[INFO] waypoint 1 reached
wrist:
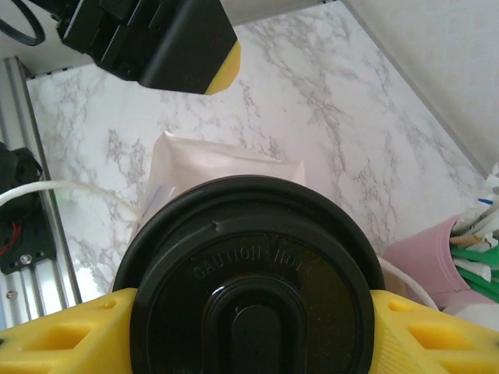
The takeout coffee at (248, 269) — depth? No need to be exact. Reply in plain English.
Looking through the camera, the takeout coffee at (248, 269) is about 83 millimetres away.
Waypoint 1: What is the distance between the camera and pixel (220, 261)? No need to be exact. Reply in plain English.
The z-distance from the camera to pixel (220, 261) is 83 millimetres.
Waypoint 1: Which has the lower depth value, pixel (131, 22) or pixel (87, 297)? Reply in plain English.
In the depth comparison of pixel (131, 22) and pixel (87, 297), the closer one is pixel (131, 22).
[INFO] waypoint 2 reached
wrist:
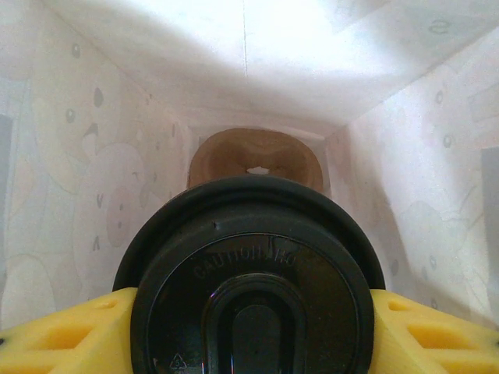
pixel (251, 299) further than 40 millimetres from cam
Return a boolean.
true
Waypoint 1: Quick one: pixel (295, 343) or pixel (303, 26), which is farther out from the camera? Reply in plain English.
Between pixel (303, 26) and pixel (295, 343), the more distant from the lens is pixel (303, 26).
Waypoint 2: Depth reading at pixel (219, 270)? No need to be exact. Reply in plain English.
The camera is separated from pixel (219, 270) by 82 millimetres.
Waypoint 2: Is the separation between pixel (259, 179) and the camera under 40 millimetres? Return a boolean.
false
